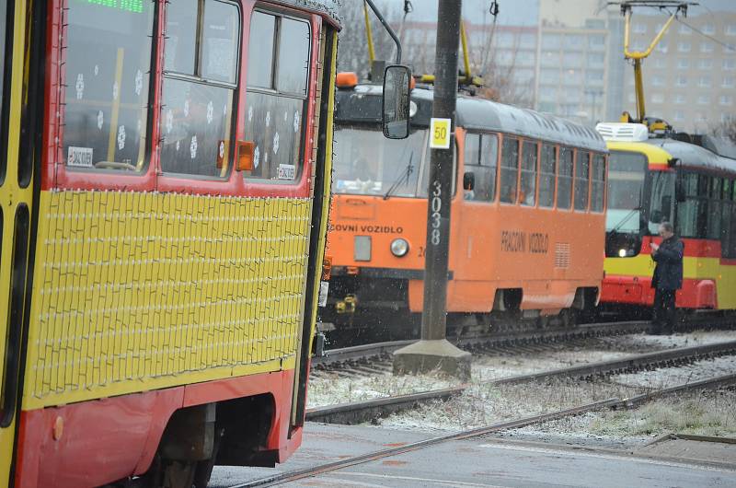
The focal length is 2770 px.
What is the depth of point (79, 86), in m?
8.748
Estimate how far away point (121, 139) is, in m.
9.294
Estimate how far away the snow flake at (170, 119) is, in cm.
985.5
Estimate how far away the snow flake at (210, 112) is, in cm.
1040.9
